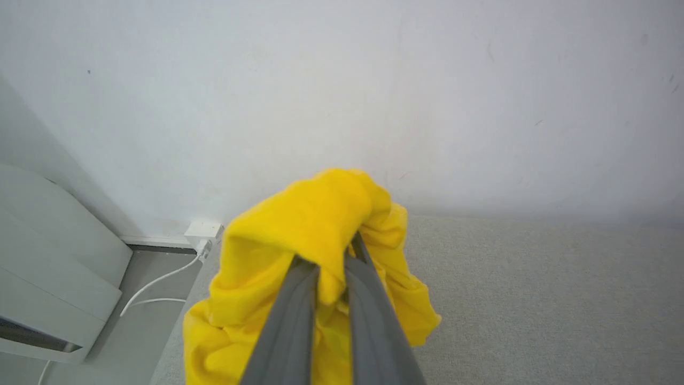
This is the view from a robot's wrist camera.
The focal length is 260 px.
3D dist pixel (160, 100) to pixel (155, 17) - 153 millimeters
pixel (155, 17) depth value - 381 millimeters
point-to-point distance pixel (480, 144)–pixel (113, 101) - 696 millimeters
extra depth of pixel (113, 145) over pixel (480, 144) - 156 millimeters
dist pixel (488, 61) to pixel (599, 192) - 350 millimeters
pixel (113, 101) distance from lens - 507 millimeters
